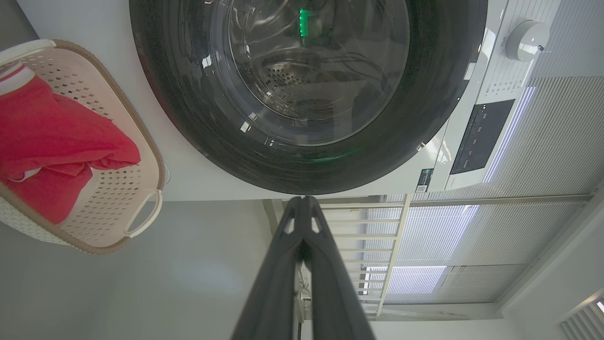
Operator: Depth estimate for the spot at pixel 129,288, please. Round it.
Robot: Looks like 56 cm.
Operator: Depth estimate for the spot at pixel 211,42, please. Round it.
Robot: Looks like 37 cm.
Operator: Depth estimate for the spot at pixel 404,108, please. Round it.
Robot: Looks like 38 cm.
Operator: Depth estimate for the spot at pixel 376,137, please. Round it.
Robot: Looks like 41 cm.
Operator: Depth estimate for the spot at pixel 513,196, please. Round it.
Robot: Looks like 168 cm.
